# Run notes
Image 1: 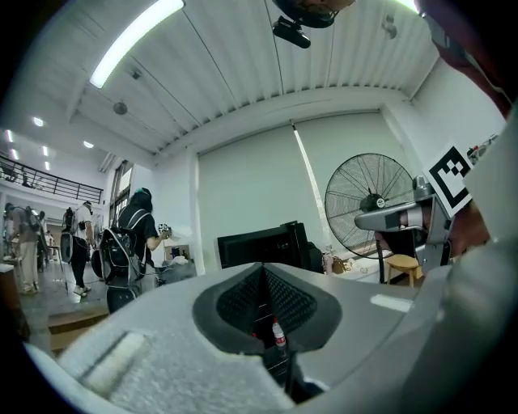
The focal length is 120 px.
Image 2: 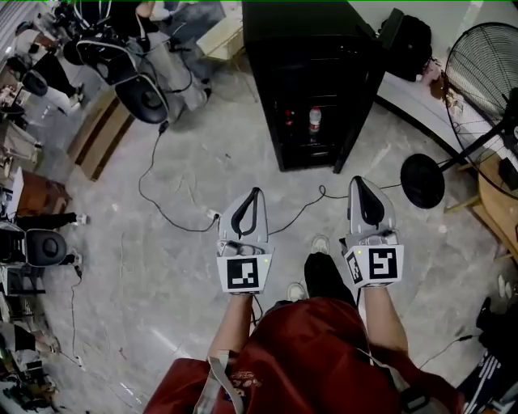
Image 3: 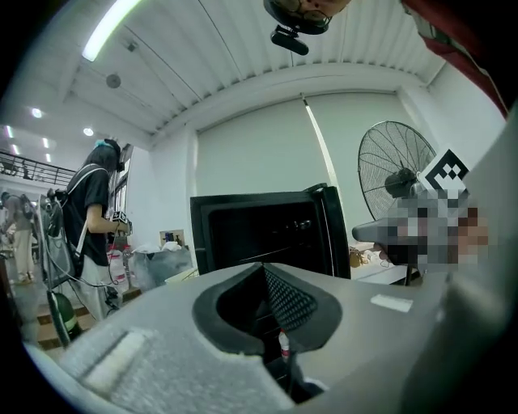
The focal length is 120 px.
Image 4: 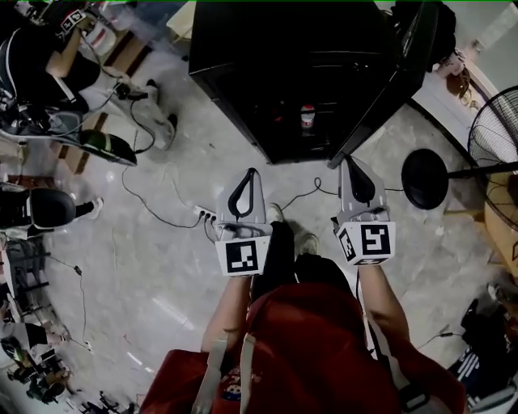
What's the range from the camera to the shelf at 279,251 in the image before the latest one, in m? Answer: 0.38
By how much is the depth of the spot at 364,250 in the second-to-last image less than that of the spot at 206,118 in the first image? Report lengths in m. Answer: 0.65
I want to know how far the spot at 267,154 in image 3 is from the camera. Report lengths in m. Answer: 1.40
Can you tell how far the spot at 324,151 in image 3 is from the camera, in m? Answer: 1.23
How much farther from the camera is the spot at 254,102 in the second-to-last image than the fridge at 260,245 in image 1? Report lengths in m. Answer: 0.90
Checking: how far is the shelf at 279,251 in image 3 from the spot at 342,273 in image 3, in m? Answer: 0.21
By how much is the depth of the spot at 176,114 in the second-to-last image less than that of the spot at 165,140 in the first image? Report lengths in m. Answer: 0.24
